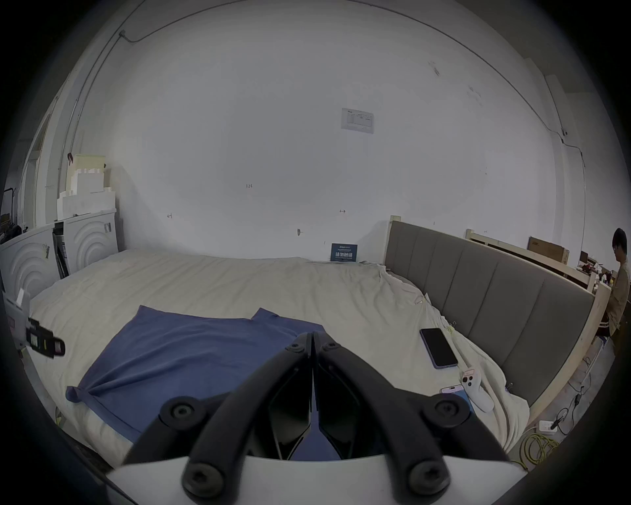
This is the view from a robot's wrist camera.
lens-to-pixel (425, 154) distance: 43in
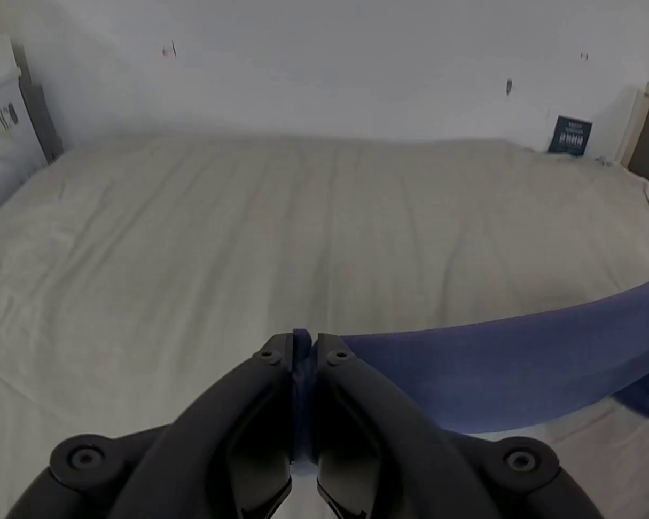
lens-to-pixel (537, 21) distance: 20in
